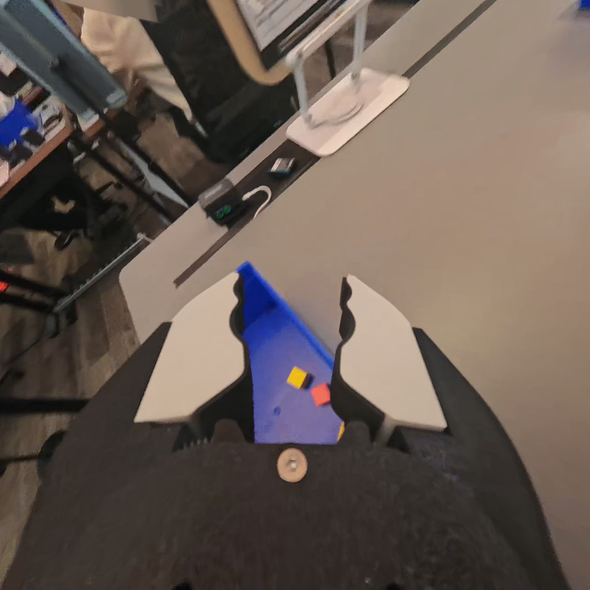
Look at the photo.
<question>What's the distance from my viewpoint to point [520, 476]? (in centimeters) Round it. Digits only.</question>
<answer>5</answer>
<question>For this photo, is point [363, 352] or point [394, 291] closer to the camera?</question>
<answer>point [363, 352]</answer>
<question>Checking: how far is point [388, 261] from my camera right now? (in centimeters) Round it. Digits only.</question>
<answer>36</answer>
